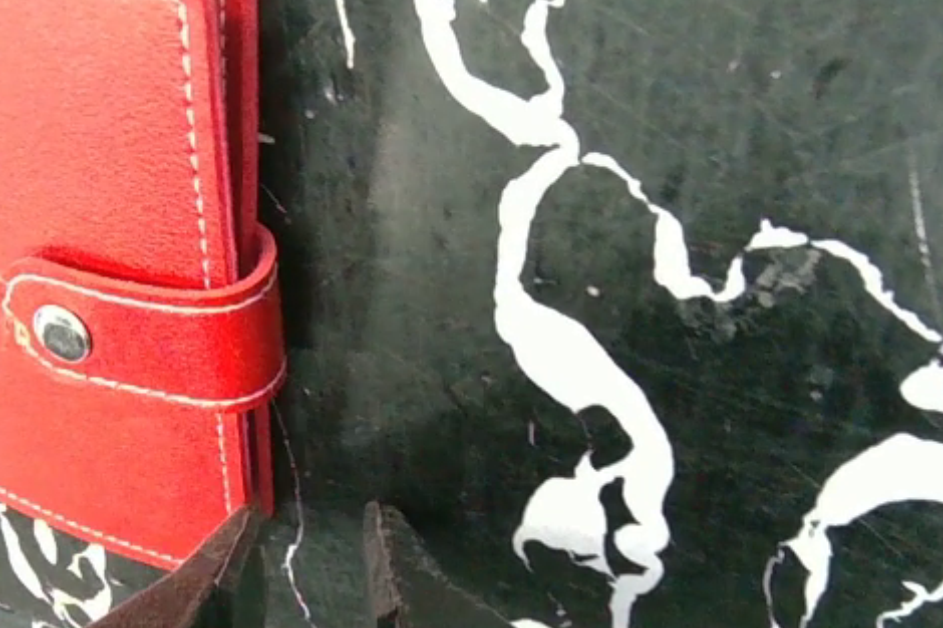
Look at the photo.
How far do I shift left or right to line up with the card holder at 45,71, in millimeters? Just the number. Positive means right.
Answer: -32
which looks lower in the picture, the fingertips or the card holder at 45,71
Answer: The fingertips.
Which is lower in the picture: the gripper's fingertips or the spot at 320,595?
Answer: The spot at 320,595.
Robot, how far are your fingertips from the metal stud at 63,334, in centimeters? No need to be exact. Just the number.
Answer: 5
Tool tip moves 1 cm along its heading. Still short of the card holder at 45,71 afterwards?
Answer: Yes.
